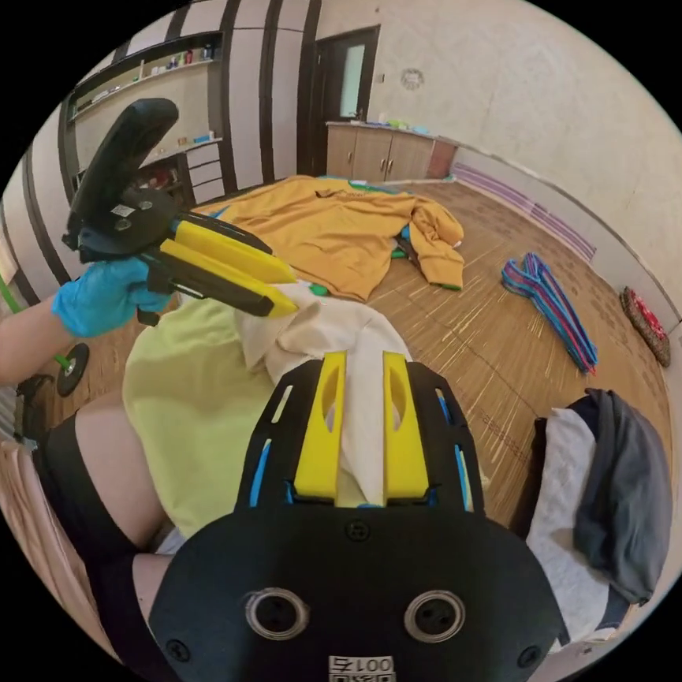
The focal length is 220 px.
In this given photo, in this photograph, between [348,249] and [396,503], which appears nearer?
[396,503]

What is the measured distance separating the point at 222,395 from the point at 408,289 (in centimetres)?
40.6

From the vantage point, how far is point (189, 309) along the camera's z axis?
0.345 m

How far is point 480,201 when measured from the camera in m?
1.243

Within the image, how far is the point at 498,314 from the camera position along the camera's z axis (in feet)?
1.468

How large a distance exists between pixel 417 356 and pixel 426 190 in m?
1.335

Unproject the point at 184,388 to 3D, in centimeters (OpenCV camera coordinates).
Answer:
(-21.3, 6.0, 25.3)

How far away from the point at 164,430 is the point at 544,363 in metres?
0.705

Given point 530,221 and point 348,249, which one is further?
point 530,221

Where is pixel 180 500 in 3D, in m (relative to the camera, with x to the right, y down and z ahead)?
(-0.176, 0.165, 0.161)

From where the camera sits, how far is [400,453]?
6.5cm

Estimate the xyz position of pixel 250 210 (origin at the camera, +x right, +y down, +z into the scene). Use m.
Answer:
(-0.268, -0.381, 0.560)

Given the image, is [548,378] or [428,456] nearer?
[428,456]

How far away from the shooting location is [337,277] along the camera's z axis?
1.433 ft

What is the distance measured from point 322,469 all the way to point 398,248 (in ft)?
1.964

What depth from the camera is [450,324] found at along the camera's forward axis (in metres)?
0.407

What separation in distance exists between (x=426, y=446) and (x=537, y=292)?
711 mm

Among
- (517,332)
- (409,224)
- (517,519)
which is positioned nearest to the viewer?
(517,519)

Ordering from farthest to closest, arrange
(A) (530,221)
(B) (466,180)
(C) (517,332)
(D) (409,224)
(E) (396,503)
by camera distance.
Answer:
(B) (466,180), (A) (530,221), (D) (409,224), (C) (517,332), (E) (396,503)

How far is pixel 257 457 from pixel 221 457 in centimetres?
19.1

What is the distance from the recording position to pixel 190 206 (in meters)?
2.118

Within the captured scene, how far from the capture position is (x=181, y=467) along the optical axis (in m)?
0.185

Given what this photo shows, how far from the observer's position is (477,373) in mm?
339
